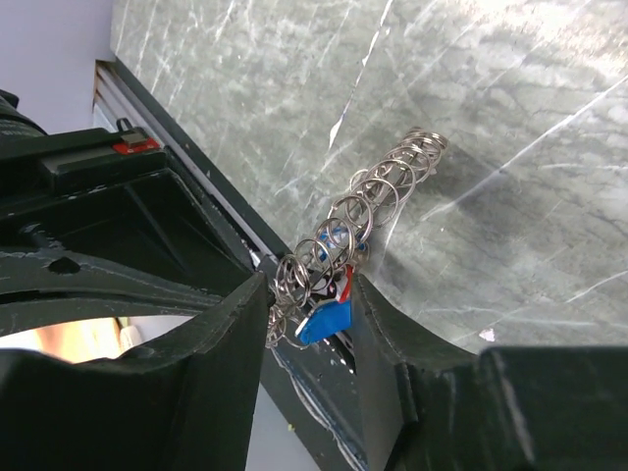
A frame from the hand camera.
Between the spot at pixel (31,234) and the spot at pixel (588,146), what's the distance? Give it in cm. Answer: 24.2 cm
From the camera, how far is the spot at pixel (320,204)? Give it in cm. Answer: 31.8 cm
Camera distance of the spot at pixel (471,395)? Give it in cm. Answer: 3.7 cm
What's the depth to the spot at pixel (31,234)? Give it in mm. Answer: 138 mm
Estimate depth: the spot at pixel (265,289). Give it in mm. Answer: 138 mm
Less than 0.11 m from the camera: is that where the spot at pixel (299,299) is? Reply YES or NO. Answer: NO
